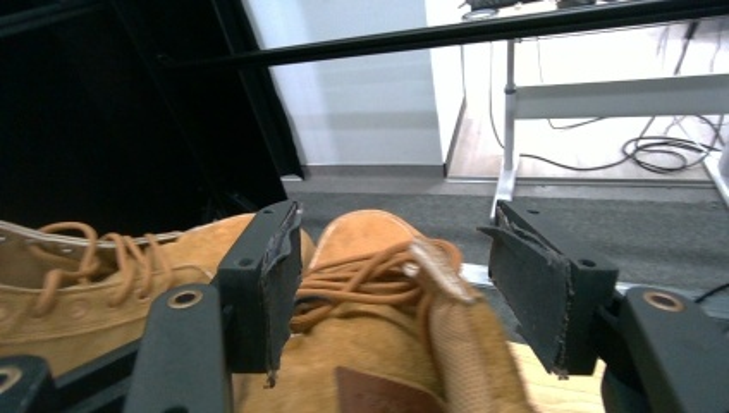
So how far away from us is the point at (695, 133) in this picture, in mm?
1617 millimetres

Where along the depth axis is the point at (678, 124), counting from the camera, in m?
1.693 metres

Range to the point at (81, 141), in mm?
1091 millimetres

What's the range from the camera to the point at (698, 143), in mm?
1554 millimetres

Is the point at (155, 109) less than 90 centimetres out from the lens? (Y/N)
N

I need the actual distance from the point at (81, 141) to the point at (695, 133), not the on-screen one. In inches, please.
92.1 inches

